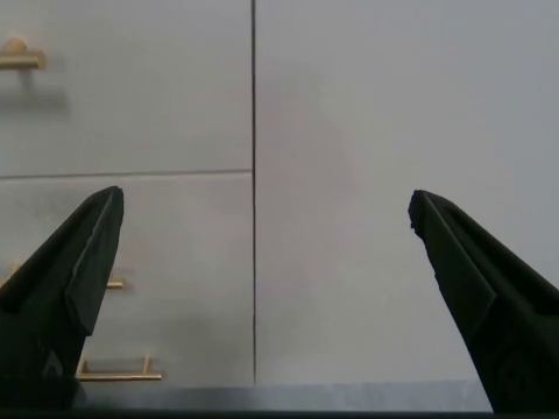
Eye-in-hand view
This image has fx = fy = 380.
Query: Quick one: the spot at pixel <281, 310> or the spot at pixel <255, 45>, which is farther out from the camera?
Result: Looks like the spot at pixel <281, 310>.
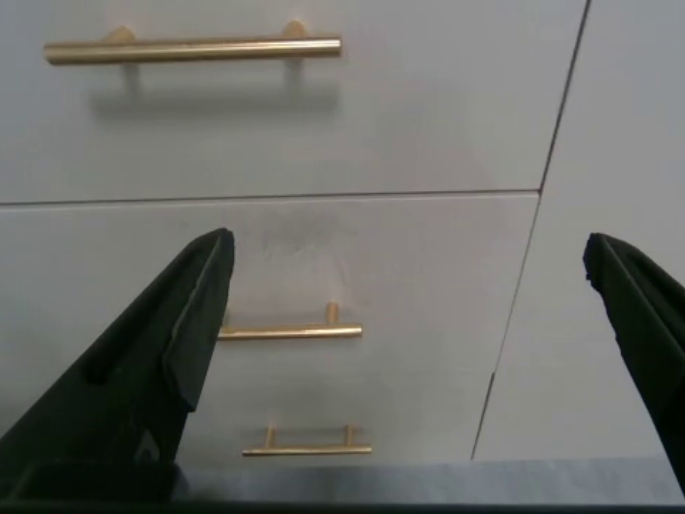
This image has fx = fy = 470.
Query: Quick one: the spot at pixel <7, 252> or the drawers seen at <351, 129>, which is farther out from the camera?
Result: Looks like the spot at pixel <7, 252>.
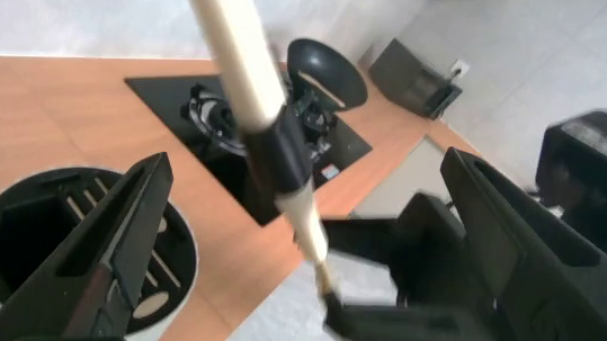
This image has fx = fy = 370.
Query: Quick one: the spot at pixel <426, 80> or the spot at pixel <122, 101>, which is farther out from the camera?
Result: Looks like the spot at pixel <426, 80>.
